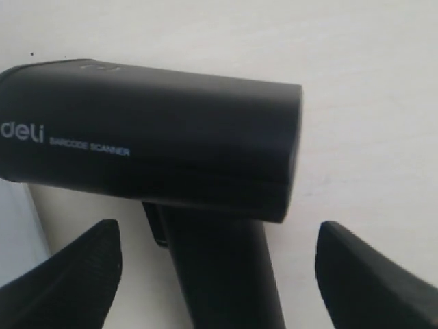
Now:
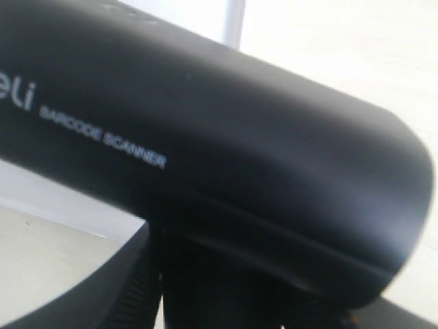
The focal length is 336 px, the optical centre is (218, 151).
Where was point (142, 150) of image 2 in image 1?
moved
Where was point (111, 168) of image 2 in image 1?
moved
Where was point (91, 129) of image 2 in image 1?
moved
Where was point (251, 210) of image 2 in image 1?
moved
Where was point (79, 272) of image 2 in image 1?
out of view
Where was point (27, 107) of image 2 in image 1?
moved
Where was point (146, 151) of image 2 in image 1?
moved
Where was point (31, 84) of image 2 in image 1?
moved
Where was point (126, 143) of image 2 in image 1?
moved
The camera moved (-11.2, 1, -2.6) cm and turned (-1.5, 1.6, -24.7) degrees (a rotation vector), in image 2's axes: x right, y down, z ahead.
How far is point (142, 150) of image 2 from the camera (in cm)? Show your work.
Same point in image 1: it moved, so can't triangulate
Depth ~ 6.0 cm
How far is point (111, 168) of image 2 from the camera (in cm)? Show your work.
Same point in image 1: it moved, so can't triangulate
Depth ~ 6.2 cm
